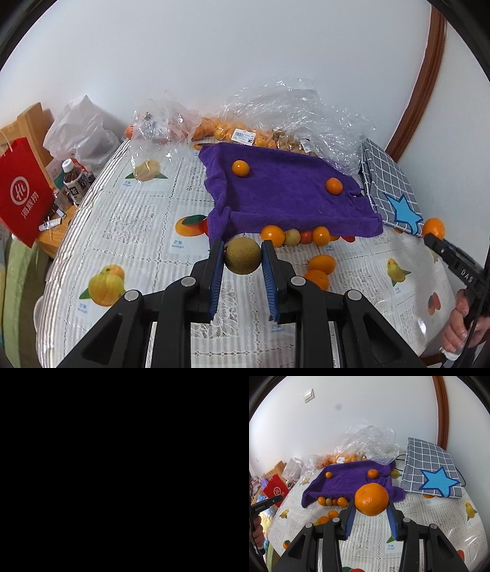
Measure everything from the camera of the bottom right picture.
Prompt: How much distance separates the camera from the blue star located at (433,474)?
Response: approximately 11.7 inches

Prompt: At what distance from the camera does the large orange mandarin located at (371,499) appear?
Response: approximately 3.8 inches

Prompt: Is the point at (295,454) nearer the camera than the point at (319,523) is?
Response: no

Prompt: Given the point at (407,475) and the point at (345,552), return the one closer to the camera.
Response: the point at (345,552)

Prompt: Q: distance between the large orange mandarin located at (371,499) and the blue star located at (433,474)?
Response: approximately 12.3 inches

